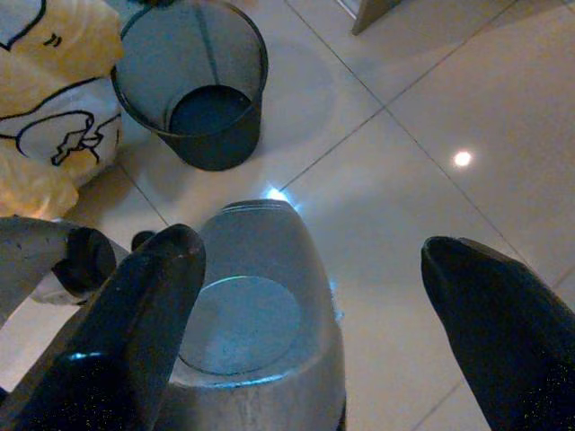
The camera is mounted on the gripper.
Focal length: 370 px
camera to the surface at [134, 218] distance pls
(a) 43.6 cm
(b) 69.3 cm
b
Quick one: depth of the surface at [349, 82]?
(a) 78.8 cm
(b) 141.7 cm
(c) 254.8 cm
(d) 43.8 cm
a
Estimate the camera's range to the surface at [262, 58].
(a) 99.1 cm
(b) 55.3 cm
b
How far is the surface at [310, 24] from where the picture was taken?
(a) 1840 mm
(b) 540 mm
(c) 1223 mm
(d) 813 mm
d
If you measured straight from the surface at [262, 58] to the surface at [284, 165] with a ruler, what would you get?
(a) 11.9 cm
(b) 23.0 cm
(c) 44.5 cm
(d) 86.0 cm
b
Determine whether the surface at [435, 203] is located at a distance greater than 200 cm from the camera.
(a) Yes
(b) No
b
